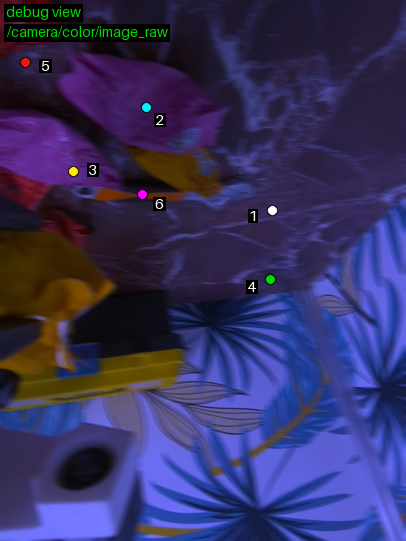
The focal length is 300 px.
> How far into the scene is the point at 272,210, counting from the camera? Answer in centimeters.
44.8cm
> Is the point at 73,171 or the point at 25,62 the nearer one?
The point at 25,62
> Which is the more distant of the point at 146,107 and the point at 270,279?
The point at 270,279
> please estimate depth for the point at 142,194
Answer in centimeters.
35.2cm
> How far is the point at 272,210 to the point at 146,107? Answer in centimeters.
25.8cm
